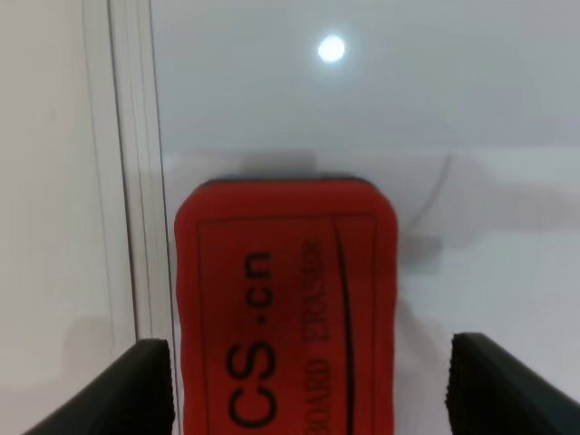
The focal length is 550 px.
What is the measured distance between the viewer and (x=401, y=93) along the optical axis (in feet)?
0.520

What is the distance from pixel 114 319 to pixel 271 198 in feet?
0.203

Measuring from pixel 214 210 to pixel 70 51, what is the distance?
0.192ft

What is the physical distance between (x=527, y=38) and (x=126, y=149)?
11.8 centimetres

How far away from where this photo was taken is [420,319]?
0.172 meters

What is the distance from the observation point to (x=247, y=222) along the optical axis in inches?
5.67

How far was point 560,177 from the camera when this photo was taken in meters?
0.166

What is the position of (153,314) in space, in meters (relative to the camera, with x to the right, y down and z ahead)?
(-0.040, 0.030, 0.165)

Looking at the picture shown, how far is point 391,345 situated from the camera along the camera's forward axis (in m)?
0.152

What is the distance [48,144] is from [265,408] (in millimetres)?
94

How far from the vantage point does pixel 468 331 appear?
0.571 ft

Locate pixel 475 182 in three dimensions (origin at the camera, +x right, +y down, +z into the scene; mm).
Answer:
(56, -9, 166)

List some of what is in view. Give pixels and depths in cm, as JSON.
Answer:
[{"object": "red eraser", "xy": [285, 309], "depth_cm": 14.7}]

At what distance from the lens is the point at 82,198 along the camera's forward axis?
158 mm

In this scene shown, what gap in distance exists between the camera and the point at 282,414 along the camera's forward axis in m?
0.151
